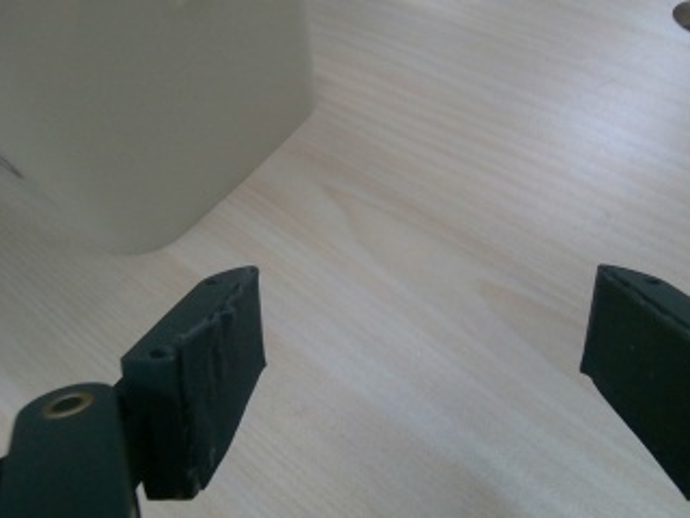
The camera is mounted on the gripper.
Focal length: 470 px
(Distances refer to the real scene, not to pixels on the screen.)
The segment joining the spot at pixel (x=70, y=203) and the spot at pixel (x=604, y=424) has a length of 208 mm.
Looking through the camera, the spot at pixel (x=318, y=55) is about 287 mm away.
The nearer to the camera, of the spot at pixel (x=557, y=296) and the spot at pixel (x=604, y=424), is the spot at pixel (x=604, y=424).
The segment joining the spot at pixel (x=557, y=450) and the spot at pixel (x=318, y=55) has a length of 247 mm.
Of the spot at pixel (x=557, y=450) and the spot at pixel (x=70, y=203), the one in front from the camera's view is the spot at pixel (x=557, y=450).
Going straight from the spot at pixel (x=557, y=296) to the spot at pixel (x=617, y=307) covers 104 mm.
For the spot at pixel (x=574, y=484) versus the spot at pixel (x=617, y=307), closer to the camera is the spot at pixel (x=617, y=307).
